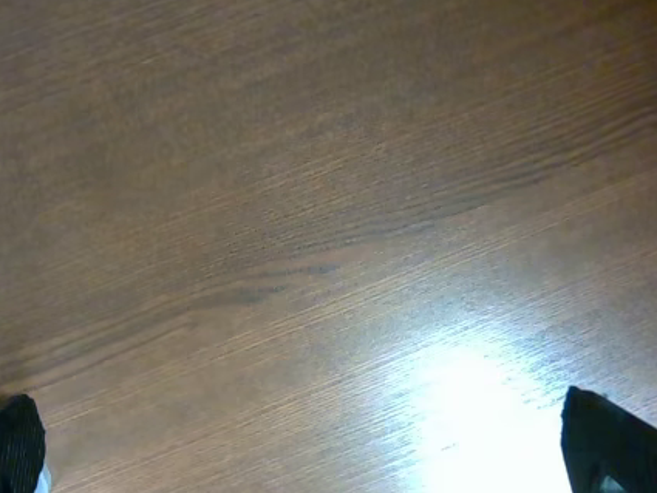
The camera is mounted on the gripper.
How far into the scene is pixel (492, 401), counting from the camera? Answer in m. Somewhere near 0.367 meters.
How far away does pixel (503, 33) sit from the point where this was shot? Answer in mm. Pixel (503, 33) sits about 352 millimeters away.
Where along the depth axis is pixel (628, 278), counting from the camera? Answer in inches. About 15.0 inches from the camera.
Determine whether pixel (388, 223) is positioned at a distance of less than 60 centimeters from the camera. yes
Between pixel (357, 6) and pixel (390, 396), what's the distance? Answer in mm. Looks like 264 millimeters.
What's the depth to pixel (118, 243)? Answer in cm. It's about 31.2 centimeters away.
